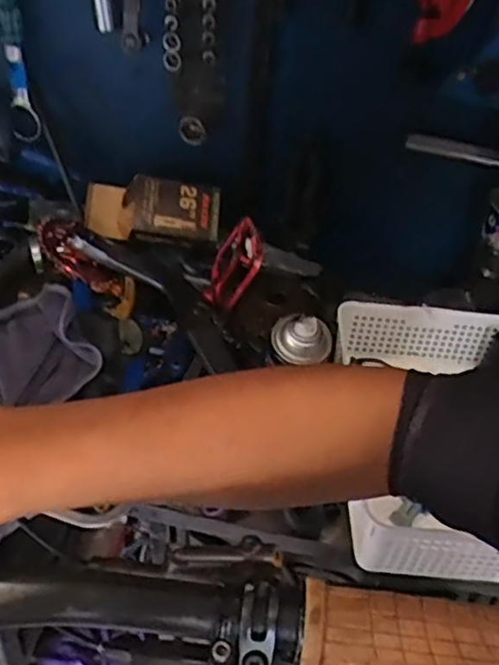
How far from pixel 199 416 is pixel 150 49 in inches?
22.71

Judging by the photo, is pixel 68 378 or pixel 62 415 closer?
pixel 62 415

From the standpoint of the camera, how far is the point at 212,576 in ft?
1.006

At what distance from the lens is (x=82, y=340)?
0.642m

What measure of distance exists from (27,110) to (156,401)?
66.4 centimetres

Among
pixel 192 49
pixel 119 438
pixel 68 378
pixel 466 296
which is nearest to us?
pixel 119 438

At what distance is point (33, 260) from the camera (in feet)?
2.696

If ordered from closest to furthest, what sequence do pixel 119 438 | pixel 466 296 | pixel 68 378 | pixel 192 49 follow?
pixel 119 438 < pixel 68 378 < pixel 192 49 < pixel 466 296

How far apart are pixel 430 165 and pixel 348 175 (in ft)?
0.341

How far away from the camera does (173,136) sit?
835 mm

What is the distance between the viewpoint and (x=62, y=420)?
0.307 metres

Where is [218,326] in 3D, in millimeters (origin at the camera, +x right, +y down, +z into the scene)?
(-38, -7, 779)

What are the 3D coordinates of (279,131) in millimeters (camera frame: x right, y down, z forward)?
(37, -253, 822)

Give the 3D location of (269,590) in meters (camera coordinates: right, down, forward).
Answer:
(0.008, 0.109, 0.274)

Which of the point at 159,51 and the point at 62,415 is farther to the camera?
the point at 159,51

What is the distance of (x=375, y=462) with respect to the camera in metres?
0.349

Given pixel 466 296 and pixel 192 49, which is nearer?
pixel 192 49

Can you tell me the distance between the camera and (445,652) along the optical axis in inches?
10.18

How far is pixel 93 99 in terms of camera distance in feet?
2.774

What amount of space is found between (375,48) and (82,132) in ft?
1.325

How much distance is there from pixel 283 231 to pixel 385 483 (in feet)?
1.920

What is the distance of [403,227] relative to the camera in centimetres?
83.4

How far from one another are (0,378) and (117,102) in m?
0.394
